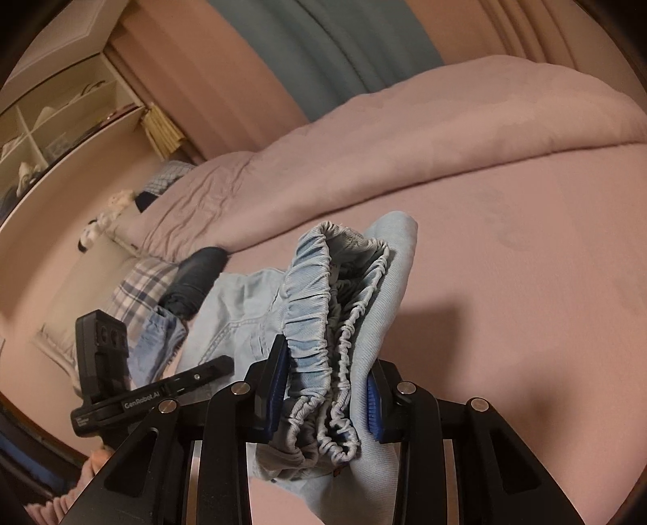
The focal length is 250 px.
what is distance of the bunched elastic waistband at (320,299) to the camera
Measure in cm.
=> About 10.6 cm.
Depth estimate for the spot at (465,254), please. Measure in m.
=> It's roughly 0.289 m from the lens.
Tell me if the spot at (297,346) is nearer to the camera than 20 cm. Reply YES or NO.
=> YES
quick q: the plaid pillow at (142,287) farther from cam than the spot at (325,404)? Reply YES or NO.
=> YES
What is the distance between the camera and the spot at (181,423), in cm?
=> I'd say 6.1 cm.
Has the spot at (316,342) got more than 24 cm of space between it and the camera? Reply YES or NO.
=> NO
